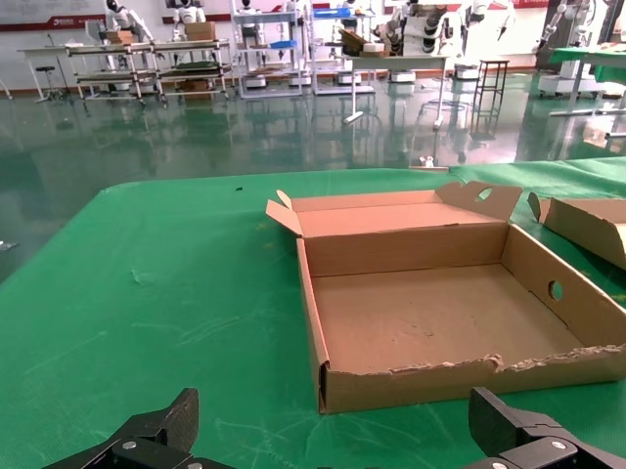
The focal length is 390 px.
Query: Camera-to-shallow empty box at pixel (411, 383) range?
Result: 0.28 m
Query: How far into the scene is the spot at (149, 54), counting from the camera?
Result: 4.66 m
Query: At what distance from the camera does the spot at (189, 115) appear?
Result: 4.18 m
